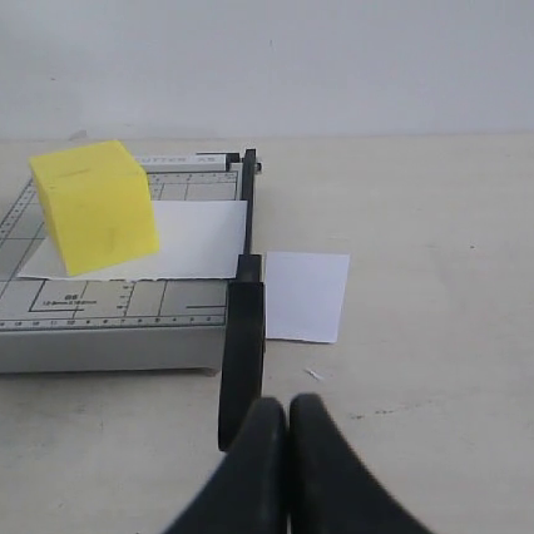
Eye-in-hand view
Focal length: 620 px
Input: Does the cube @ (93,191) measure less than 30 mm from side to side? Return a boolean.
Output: false
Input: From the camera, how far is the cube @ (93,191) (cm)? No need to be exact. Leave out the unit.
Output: 38
